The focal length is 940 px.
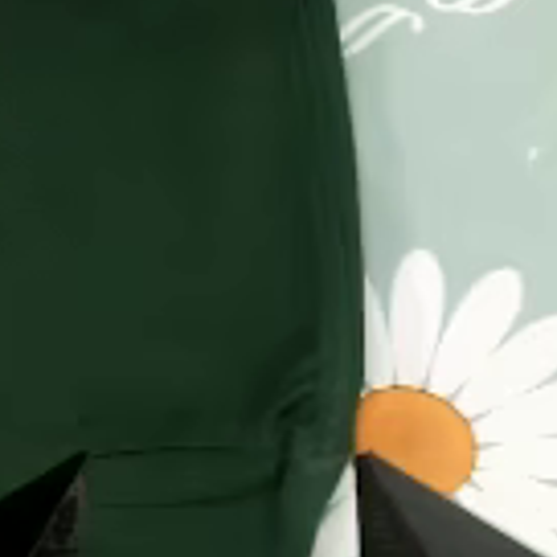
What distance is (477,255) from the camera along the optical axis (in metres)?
0.254

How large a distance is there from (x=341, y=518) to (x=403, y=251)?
0.099m

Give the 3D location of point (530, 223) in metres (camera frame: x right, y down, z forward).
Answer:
(0.064, -0.014, 0.247)

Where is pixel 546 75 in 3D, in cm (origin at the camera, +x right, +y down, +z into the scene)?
(6.5, -4.9, 23.4)

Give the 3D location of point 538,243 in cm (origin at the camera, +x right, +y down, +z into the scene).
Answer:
(6.7, -0.9, 24.8)

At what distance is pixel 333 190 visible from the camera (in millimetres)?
255

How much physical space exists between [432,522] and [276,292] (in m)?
0.120

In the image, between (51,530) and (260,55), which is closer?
(51,530)

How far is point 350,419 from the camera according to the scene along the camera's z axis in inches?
11.17

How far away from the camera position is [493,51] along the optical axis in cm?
23.5

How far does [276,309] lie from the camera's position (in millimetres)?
272

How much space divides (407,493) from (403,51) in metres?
0.118

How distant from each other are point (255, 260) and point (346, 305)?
1.13 inches

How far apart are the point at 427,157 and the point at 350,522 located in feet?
0.417

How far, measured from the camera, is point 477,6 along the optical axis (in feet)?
0.758

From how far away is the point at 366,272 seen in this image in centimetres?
26.6

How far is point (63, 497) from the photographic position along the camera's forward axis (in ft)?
0.548

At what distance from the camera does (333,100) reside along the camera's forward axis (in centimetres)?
24.6

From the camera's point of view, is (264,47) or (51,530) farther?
(264,47)

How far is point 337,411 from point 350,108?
9.1cm

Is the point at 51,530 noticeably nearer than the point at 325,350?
Yes
